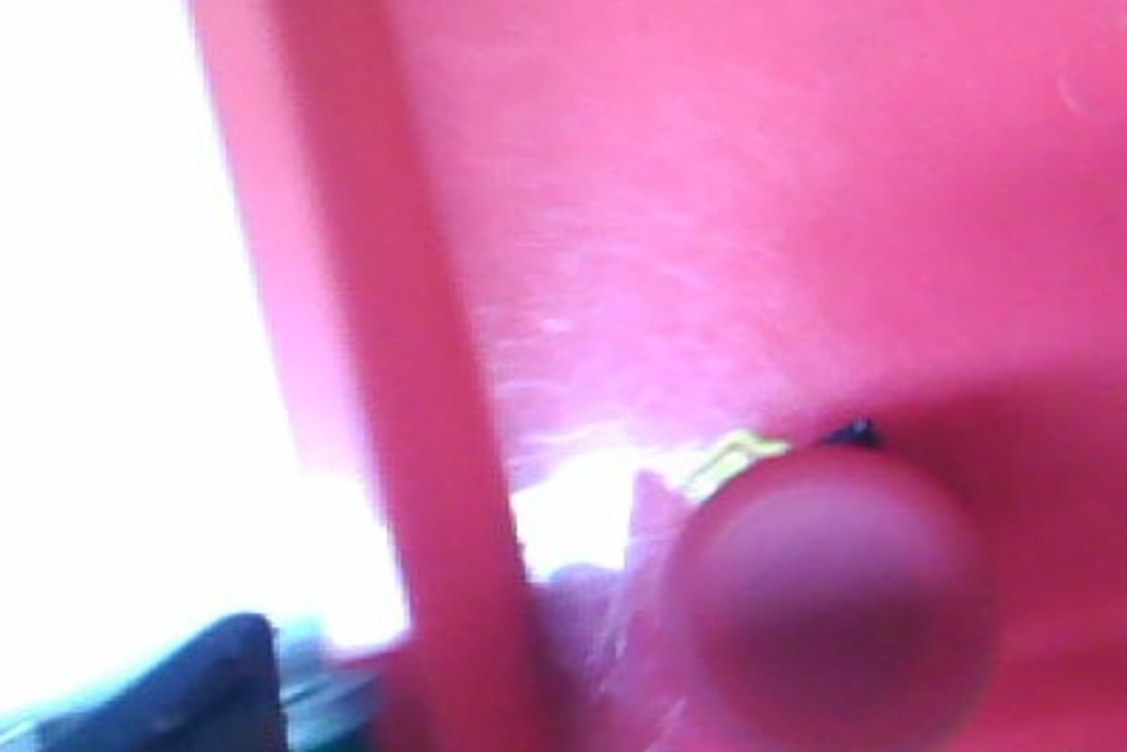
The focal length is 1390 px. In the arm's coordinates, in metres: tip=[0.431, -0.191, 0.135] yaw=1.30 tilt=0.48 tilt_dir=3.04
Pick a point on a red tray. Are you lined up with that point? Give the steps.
Red tray: pixel (967, 55)
Spot straight below the gripper: (796, 657)
Error right in the image ~ 0.026 m
Error up in the image ~ 0.088 m
Image right, in the arm's axes = (cos(yaw), sin(yaw)) = (cos(1.30), sin(1.30)) = (0.267, 0.964)
Image up, in the arm's axes = (-sin(yaw), cos(yaw)) = (-0.964, 0.267)
Move = error right * image right + error up * image up = 0.026 * (0.267, 0.964) + 0.088 * (-0.964, 0.267) = (-0.078, 0.049) m
Target = tip + move = (0.431, -0.191) + (-0.078, 0.049) = (0.353, -0.142) m
Distance to move = sqrt((-0.078)**2 + 0.049**2) = 0.092 m
Lined up (within 0.02 m)? 0.092 >= 0.02, so no
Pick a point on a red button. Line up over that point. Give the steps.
Red button: pixel (834, 614)
Spot straight below the gripper: (796, 657)
Error right in the image ~ 0.004 m
Error up in the image ~ 0.004 m
Image right, in the arm's axes = (cos(yaw), sin(yaw)) = (cos(1.30), sin(1.30)) = (0.267, 0.964)
Image up, in the arm's axes = (-sin(yaw), cos(yaw)) = (-0.964, 0.267)
Move = error right * image right + error up * image up = 0.004 * (0.267, 0.964) + 0.004 * (-0.964, 0.267) = (-0.003, 0.005) m
Target = tip + move = (0.431, -0.191) + (-0.003, 0.005) = (0.428, -0.186) m
Distance to move = sqrt((-0.003)**2 + 0.005**2) = 0.006 m
Lined up to begin with (within 0.02 m)? 0.006 < 0.02, so yes
